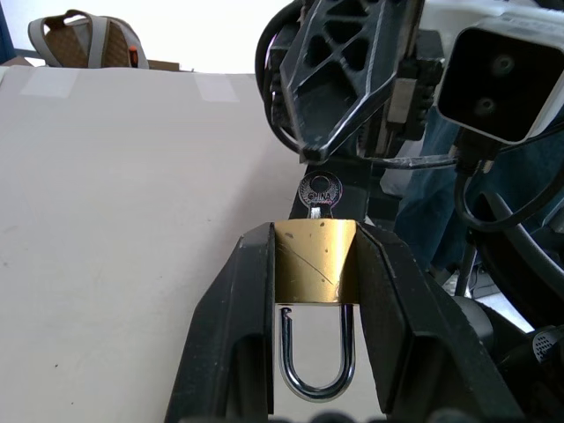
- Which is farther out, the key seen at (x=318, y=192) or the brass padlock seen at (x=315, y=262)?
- The key
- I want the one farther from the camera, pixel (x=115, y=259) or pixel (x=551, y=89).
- Pixel (x=115, y=259)
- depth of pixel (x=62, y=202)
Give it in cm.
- 29.6 cm
